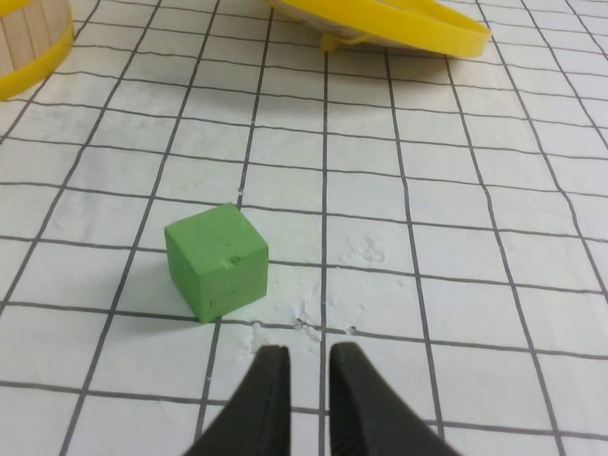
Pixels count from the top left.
Of the pair the spot at (x=303, y=415) and the spot at (x=180, y=175), the one farther out is the spot at (x=180, y=175).
Between the spot at (x=186, y=173) and the spot at (x=310, y=361), the more distant from the lens is the spot at (x=186, y=173).
Weighing the spot at (x=494, y=22) against the spot at (x=132, y=296) for camera distance, the nearer is the spot at (x=132, y=296).
The spot at (x=81, y=287) sits 264 mm from the camera.
The Euclidean distance from the spot at (x=180, y=175) to the spot at (x=494, y=22) measures 344 mm.
Taking depth into account, the spot at (x=81, y=287) and the spot at (x=310, y=361) are 112 mm apart.
The distance from the spot at (x=303, y=415) to the spot at (x=132, y=296) is 97 mm.
